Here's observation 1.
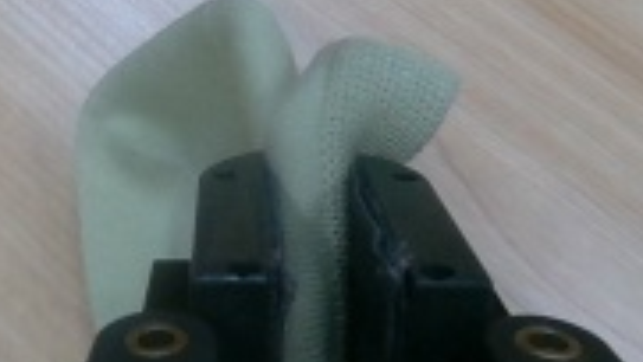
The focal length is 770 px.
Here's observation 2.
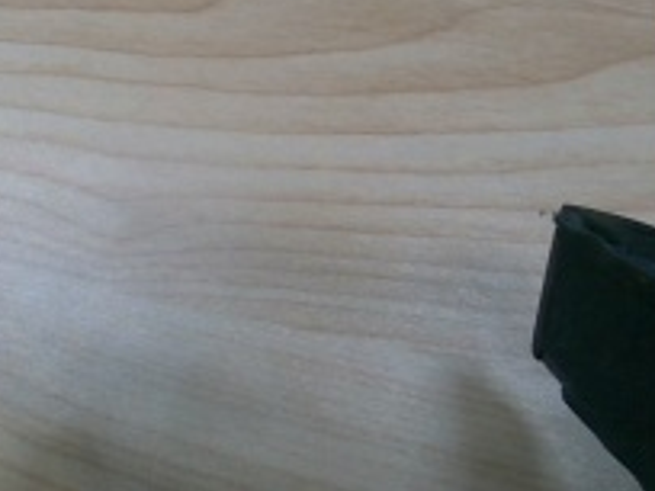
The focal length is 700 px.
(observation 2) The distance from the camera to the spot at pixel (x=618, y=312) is 86 mm.
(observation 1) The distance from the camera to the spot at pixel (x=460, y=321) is 75 mm.
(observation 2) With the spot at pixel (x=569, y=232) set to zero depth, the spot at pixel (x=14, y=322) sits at 23 mm.
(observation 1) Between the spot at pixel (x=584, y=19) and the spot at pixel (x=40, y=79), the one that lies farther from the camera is the spot at pixel (x=584, y=19).
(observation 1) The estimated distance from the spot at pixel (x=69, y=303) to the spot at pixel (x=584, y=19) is 137 mm.
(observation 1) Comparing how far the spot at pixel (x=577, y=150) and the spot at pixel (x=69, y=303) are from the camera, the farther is the spot at pixel (x=577, y=150).
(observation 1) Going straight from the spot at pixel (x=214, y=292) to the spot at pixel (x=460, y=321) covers 24 mm.
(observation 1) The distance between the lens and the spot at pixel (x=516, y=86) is 184 mm.
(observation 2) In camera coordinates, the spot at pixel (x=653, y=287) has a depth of 81 mm.
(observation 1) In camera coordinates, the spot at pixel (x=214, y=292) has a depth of 73 mm.
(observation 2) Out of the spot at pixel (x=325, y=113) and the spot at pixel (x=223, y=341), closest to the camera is the spot at pixel (x=223, y=341).
